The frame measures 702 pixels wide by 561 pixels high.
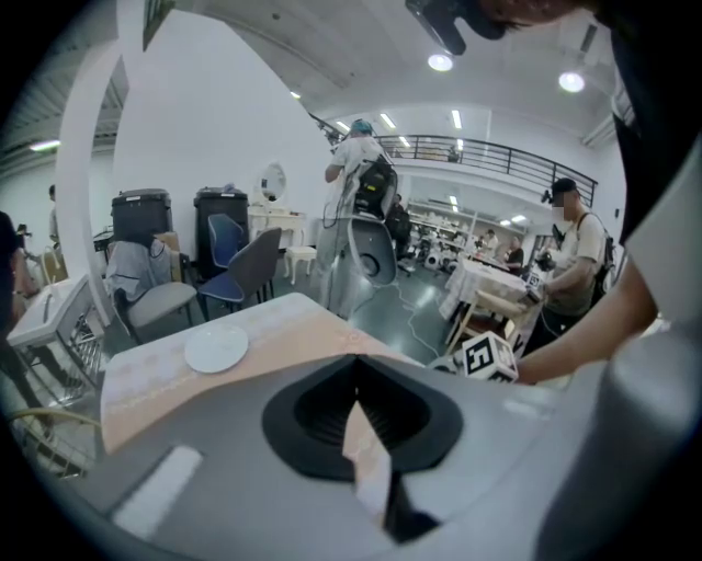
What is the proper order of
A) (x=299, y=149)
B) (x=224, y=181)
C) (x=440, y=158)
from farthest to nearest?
1. (x=440, y=158)
2. (x=299, y=149)
3. (x=224, y=181)

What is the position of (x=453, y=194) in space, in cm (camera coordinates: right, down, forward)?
(347.0, -281.8, 489.8)

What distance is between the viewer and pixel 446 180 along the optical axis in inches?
152.28

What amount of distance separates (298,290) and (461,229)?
4564 millimetres

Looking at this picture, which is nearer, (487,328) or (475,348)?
(475,348)

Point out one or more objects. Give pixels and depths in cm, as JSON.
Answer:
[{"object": "small white plate", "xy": [216, 347], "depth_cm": 29.9}]

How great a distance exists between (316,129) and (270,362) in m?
3.851

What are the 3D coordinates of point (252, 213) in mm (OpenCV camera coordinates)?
(-1407, -870, 2016)

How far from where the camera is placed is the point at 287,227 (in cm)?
254.7

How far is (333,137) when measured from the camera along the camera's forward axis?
509.3 centimetres

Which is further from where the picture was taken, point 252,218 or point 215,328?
point 252,218

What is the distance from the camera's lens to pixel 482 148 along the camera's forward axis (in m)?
3.232

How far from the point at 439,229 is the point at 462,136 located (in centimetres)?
322.4

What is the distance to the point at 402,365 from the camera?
3.21 inches

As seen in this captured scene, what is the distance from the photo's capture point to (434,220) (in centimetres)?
451.4

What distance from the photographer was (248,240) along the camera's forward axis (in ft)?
5.506

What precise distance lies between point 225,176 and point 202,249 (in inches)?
45.68

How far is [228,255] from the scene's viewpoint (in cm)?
127.1
